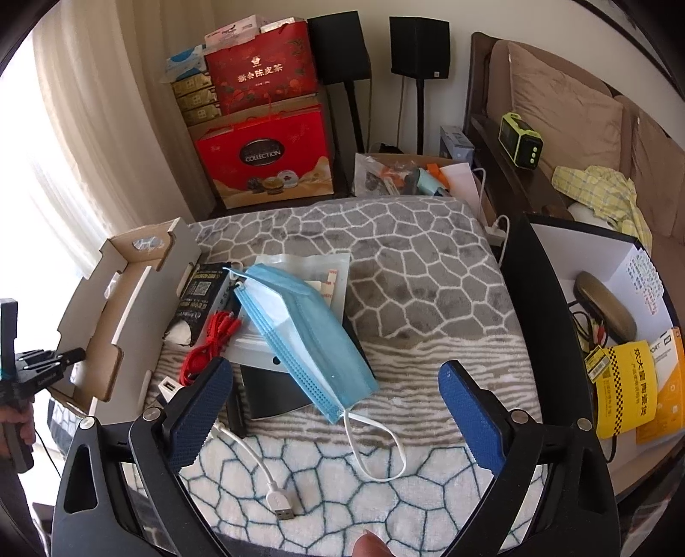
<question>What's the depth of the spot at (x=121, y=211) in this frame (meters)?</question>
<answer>0.38 meters</answer>
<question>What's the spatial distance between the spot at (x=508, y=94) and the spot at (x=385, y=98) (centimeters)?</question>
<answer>45 centimeters</answer>
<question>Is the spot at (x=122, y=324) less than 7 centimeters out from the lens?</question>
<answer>no</answer>
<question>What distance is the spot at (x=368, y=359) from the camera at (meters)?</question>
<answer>0.21 meters</answer>
